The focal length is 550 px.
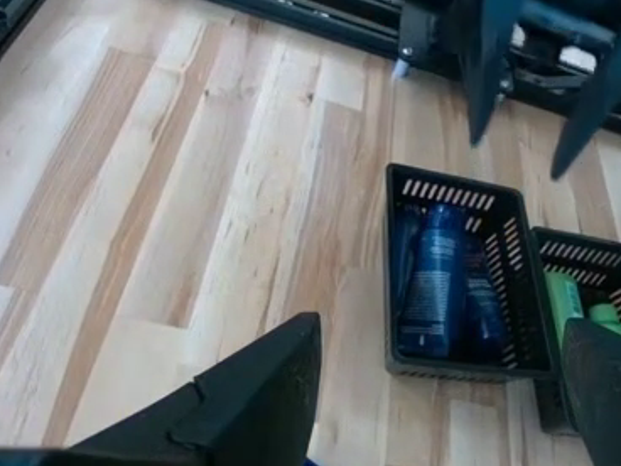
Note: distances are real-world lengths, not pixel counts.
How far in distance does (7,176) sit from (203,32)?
0.218m

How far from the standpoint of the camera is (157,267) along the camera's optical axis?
14.88 inches

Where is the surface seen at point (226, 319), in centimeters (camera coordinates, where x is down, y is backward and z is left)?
(5.7, -36.6, 5.2)

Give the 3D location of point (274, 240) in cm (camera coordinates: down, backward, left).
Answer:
(0.6, -40.8, 2.5)

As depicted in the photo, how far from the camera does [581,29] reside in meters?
0.260

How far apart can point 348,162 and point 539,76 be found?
26.5 cm

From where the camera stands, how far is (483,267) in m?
0.417

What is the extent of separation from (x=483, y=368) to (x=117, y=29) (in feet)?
1.347

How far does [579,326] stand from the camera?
93 mm

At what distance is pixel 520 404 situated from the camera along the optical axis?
1.211 feet

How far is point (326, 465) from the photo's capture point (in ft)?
1.061

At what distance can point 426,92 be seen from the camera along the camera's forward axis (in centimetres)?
54.8

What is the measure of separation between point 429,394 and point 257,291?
0.137 m

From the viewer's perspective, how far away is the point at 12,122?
1.381 ft

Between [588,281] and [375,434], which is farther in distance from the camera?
[588,281]

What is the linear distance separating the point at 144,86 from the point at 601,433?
450 millimetres

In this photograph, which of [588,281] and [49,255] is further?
[588,281]

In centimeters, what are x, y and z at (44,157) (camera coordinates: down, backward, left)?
(-5.1, -40.9, 18.0)

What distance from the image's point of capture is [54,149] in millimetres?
415

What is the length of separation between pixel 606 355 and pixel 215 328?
0.994 ft

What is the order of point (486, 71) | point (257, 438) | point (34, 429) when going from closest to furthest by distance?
point (257, 438) < point (486, 71) < point (34, 429)

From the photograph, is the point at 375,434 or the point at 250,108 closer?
the point at 375,434

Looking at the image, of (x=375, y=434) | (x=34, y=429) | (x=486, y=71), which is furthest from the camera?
(x=375, y=434)
